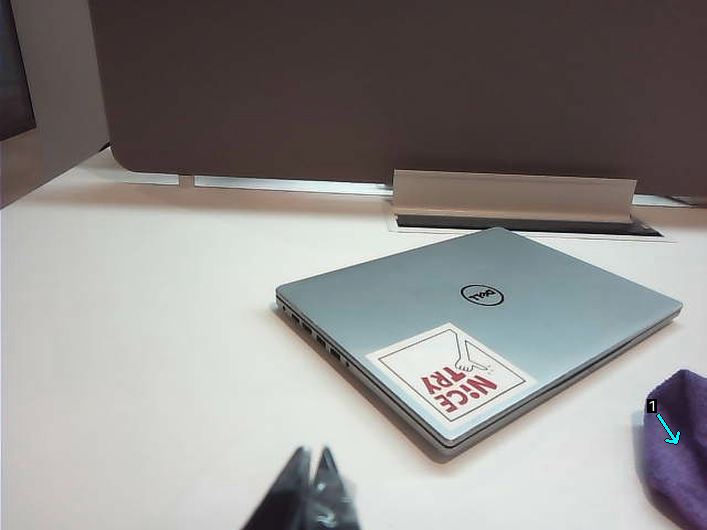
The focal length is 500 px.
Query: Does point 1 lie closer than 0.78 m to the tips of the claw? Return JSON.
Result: {"estimate": true}
